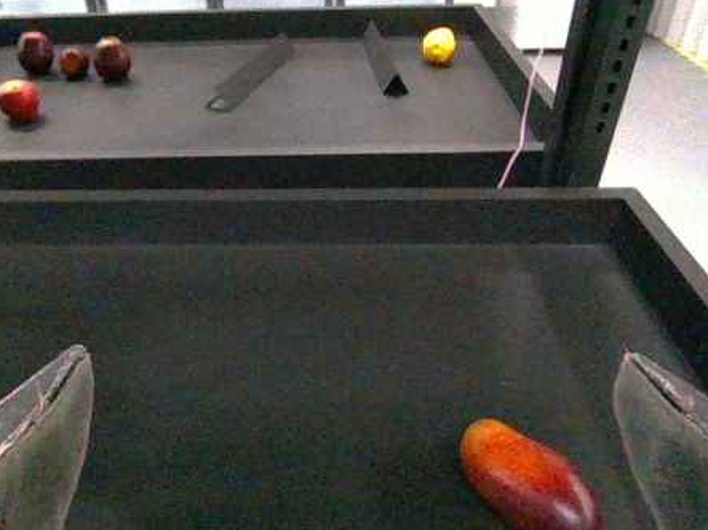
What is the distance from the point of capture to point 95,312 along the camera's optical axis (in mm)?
710

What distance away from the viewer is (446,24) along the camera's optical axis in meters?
1.512

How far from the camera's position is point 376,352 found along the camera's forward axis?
680 millimetres

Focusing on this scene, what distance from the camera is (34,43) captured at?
1.277 m

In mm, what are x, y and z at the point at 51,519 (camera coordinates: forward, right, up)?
(82, -40, -34)

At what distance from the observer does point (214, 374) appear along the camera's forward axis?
0.644m

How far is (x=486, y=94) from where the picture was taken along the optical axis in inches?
48.48

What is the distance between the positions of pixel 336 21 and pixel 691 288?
42.21 inches

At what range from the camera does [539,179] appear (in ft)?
2.993

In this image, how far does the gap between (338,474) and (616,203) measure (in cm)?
50.6

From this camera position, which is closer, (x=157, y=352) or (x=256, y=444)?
(x=256, y=444)

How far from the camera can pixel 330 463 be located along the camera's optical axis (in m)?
0.564

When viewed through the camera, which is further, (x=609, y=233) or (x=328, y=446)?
(x=609, y=233)

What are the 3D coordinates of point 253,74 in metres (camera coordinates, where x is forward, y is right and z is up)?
(1.278, -0.207, 0.393)

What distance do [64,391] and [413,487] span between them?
501 mm

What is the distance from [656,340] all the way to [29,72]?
1283mm

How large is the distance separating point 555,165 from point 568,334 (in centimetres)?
26.3

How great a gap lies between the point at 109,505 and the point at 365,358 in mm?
280

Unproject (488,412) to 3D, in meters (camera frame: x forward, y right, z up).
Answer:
(0.618, 0.125, -0.138)

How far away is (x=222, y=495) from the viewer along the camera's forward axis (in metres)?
0.534

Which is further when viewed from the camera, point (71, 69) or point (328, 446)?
point (71, 69)

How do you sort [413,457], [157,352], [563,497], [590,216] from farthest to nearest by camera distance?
[590,216]
[157,352]
[413,457]
[563,497]

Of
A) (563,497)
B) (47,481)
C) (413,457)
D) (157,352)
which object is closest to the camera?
(47,481)
